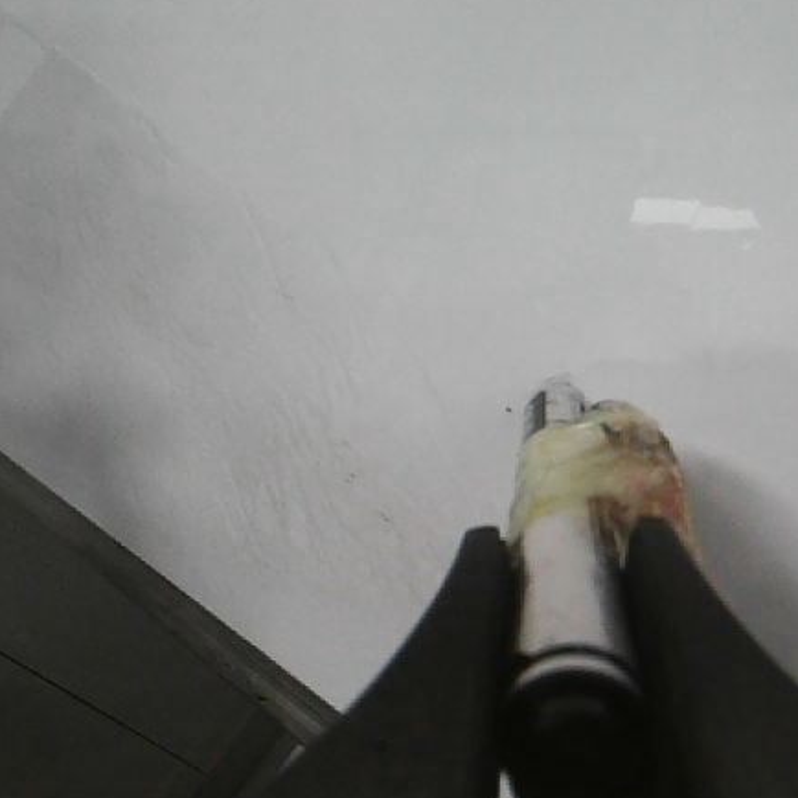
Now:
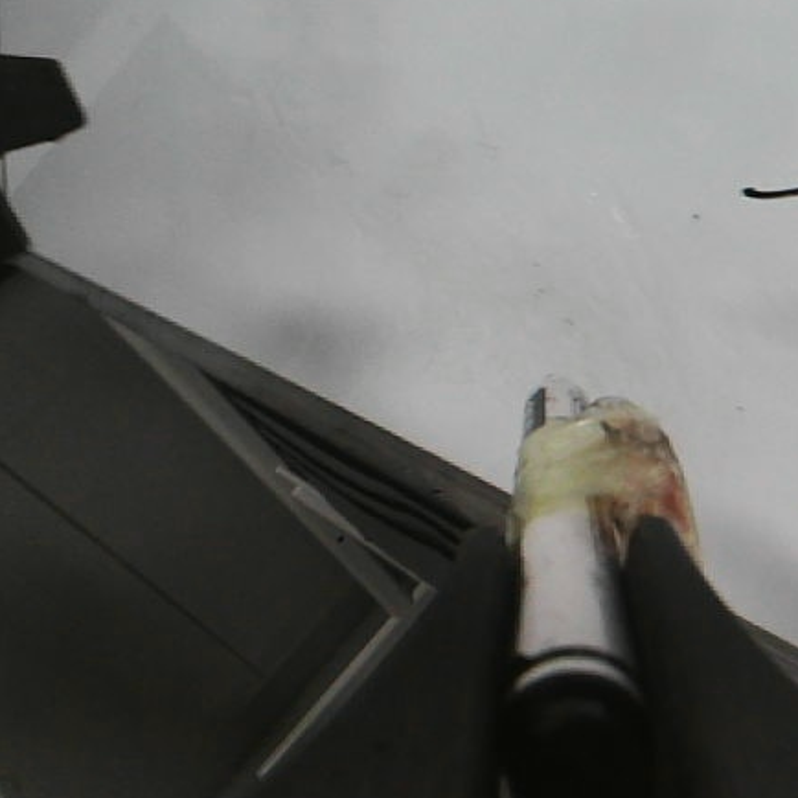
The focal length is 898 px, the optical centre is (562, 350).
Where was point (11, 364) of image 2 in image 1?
out of view
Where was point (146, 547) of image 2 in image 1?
[53, 650]
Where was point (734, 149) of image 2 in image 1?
[541, 334]
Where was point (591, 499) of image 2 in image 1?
moved
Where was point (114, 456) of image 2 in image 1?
[10, 559]
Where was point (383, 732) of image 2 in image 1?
on the gripper
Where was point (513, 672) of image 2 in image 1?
on the gripper
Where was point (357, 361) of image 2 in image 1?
[177, 528]
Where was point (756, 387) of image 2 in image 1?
hidden
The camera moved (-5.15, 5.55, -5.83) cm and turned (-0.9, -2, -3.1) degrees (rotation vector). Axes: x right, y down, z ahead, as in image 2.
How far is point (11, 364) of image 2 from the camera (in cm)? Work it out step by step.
Same point in image 1: out of view, so can't triangulate
Depth by eye ≈ 99.1 cm
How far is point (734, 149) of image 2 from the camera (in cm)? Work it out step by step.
Same point in image 1: (541, 334)
Lens distortion: small
Corrected for the turn = (541, 334) rotated by (0.9, 2, 3.1) degrees = (574, 320)
Parallax in y = 320 - 149 = 171 px
Pixels from centre = 320 - 350 = -30 px
Depth = (focal length * move down - pixels from centre * move ahead) / parallax = (898 * 5.55 - (-30) * (-5.83)) / 171 = (4983.9 - 174.9) / 171 = 4809 / 171 = 28.1 cm
